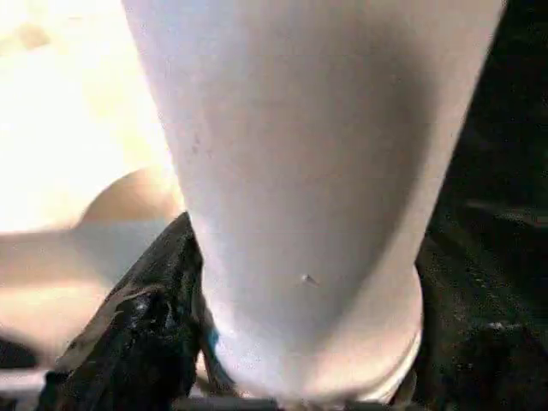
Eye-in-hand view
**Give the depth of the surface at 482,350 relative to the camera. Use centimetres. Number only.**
6

